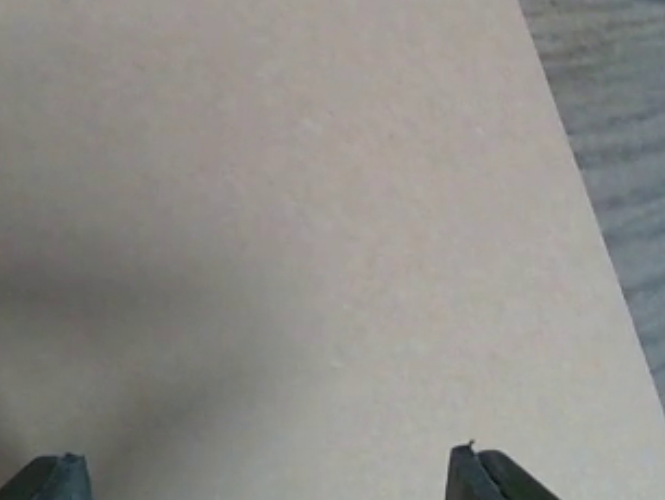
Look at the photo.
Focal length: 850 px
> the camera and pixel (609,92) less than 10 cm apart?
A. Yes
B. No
B
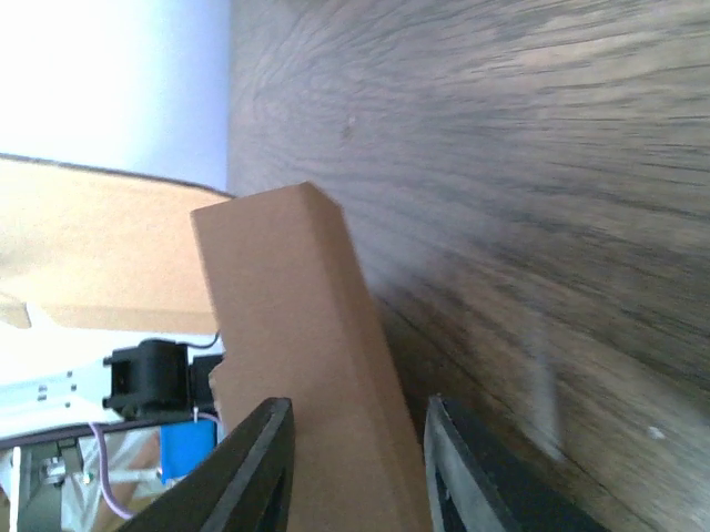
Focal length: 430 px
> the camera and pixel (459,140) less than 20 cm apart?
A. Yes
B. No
A
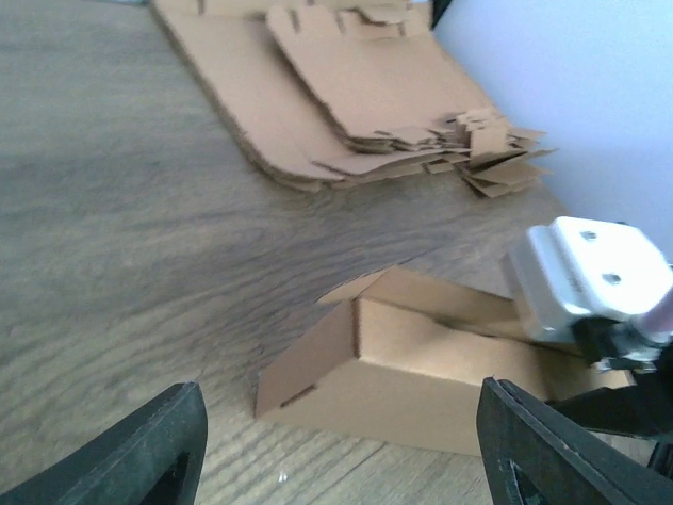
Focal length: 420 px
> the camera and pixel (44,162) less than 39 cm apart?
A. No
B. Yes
B
